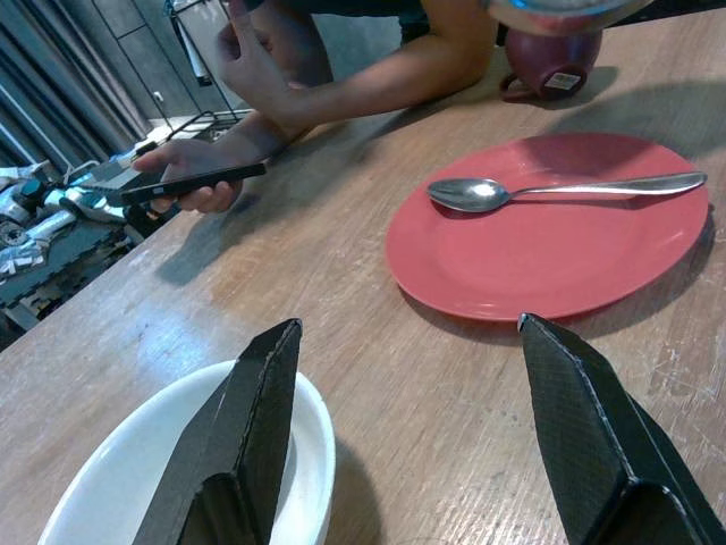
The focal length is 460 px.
Prompt: Depth to the spot at (593, 92), please. Give it in millimetres. Return JSON.
Response: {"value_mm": 423}

Prompt: For my depth test, please say which of the spot at (250, 19) and the spot at (394, 237) is the farther object. Return JSON.
Response: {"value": "spot at (250, 19)"}

Prompt: Say how far the spot at (656, 380) is from the spot at (394, 237). Give it in millimetres. Return JSON.
Response: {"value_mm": 192}

Prompt: Is it the spot at (346, 253) or the spot at (310, 106) that's closer to the camera? Return JSON.
Response: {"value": "spot at (346, 253)"}

